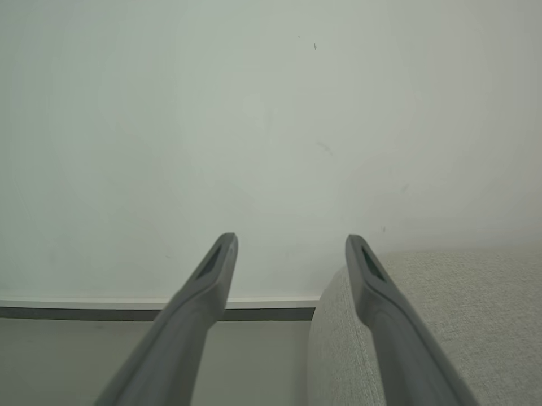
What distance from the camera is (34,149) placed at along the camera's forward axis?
58.2cm

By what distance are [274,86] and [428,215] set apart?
0.402 meters

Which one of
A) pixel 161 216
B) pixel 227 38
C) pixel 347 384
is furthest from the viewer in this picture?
pixel 161 216

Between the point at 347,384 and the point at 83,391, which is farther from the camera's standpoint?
the point at 83,391

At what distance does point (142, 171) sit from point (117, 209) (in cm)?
11.1

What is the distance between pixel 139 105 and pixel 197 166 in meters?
0.144

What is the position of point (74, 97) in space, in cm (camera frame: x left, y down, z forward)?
(35.7, -19.2, 53.8)

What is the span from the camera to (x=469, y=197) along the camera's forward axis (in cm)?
53.4

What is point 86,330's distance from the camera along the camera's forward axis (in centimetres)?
70.2

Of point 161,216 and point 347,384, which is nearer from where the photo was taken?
point 347,384

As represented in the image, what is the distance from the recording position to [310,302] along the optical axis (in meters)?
0.651

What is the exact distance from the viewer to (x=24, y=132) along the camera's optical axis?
1.872ft

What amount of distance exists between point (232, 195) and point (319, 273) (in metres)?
0.269

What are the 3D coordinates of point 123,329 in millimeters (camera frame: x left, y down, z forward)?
(375, 320, 699)

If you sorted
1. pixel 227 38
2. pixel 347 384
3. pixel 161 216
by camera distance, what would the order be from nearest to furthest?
1. pixel 347 384
2. pixel 227 38
3. pixel 161 216

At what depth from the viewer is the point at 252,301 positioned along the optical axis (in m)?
0.666

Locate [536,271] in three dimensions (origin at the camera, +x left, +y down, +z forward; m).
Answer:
(-0.270, 0.069, 0.246)

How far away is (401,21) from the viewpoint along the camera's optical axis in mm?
445

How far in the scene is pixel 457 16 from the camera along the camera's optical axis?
1.417 ft

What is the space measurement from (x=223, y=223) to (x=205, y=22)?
36.1cm

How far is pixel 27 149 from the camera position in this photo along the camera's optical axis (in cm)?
58.3

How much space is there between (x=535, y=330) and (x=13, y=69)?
829 millimetres
